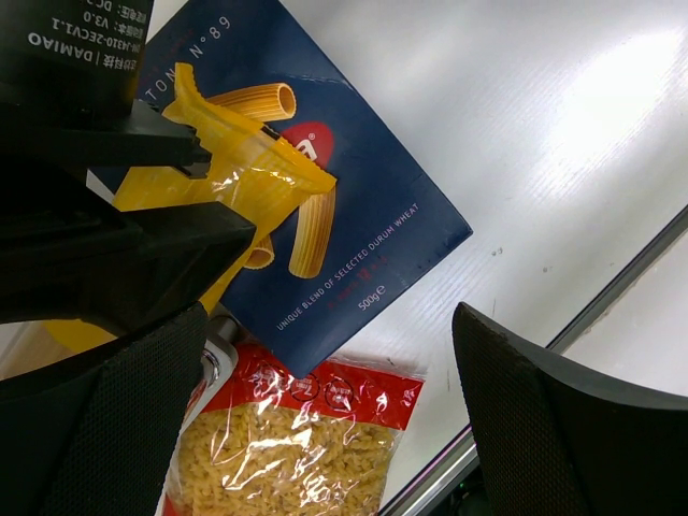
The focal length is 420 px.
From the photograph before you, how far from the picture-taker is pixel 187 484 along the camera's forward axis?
0.311m

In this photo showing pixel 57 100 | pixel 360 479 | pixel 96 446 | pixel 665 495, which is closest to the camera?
pixel 665 495

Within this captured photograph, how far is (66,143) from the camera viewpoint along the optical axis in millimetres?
105

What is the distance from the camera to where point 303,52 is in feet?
0.728

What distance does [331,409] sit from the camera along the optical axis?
31.1 centimetres

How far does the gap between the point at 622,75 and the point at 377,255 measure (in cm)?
22.6

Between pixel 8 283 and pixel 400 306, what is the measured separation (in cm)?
26.5

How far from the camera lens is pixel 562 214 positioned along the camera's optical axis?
31.3cm

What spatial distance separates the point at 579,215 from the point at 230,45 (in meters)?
0.265

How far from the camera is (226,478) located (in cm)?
30.6

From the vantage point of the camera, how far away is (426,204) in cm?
23.5

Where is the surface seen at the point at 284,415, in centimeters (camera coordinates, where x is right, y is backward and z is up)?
(-4.4, -30.7, -11.2)

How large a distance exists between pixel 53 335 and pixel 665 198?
409mm

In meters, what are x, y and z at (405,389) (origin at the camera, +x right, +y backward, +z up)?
(0.047, -0.318, -0.096)

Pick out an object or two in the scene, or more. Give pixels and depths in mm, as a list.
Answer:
- blue box [355, 226]: 236 mm

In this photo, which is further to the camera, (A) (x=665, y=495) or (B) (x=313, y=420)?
(B) (x=313, y=420)

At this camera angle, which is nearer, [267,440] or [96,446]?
[96,446]

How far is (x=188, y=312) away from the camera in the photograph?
132 millimetres
